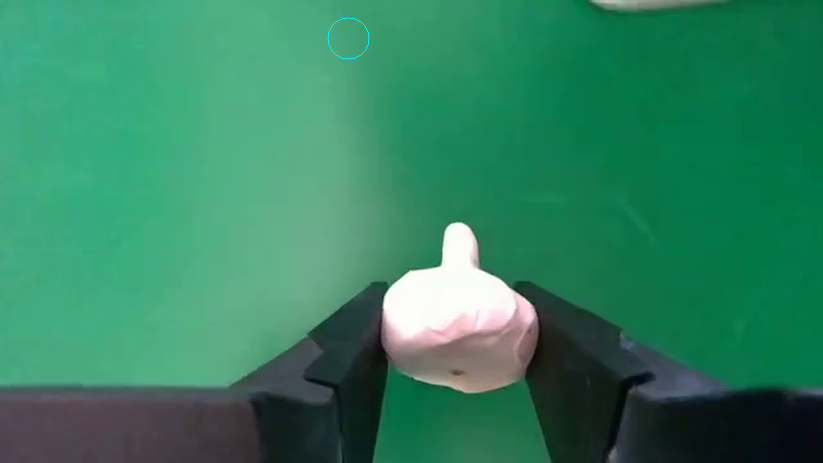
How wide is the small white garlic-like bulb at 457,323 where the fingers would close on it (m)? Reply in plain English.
Close to 0.034 metres.

